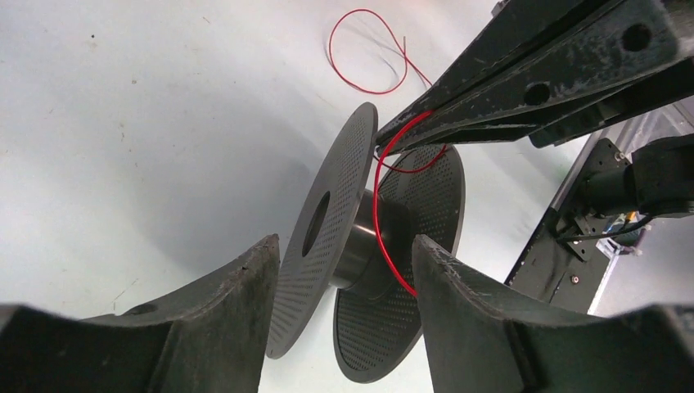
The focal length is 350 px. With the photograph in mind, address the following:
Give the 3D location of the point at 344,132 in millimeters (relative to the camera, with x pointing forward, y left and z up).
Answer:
(275, 4, 50)

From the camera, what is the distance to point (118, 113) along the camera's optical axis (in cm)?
33.7

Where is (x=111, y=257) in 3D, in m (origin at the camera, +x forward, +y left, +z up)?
(0.311, 0.212, -0.054)

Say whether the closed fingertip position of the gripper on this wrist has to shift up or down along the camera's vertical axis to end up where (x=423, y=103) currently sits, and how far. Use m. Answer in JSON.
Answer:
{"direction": "up", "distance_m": 0.061}

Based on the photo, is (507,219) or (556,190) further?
(556,190)

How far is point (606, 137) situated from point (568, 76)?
534 millimetres

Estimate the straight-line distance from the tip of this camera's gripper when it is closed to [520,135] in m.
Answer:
0.111

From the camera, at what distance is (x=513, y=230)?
0.459m

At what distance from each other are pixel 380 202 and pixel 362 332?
0.098 meters

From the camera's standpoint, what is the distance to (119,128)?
33.4 cm

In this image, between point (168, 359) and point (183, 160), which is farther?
point (183, 160)

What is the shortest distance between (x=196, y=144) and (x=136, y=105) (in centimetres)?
6.8

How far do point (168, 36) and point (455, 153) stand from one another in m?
0.326

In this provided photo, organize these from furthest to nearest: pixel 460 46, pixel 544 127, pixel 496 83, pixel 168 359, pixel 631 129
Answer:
pixel 631 129
pixel 460 46
pixel 544 127
pixel 496 83
pixel 168 359

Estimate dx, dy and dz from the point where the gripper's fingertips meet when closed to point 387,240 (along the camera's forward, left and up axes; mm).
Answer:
(96, -28, -11)

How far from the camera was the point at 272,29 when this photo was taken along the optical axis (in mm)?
408

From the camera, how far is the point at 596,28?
0.353 ft

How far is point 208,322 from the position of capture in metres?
0.072

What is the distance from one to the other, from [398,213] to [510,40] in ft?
0.478

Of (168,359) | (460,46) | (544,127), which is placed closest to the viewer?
(168,359)

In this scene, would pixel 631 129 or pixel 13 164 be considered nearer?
pixel 13 164

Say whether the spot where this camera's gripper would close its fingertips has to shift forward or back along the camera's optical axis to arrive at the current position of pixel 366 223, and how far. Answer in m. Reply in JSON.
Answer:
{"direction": "forward", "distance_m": 0.103}

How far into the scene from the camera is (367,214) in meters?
0.256

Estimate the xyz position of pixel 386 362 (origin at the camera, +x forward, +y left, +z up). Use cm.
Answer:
(21.9, -2.3, -10.3)

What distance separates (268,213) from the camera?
1.190 ft

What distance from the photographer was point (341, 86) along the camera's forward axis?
421 millimetres

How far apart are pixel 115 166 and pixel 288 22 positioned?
248 millimetres
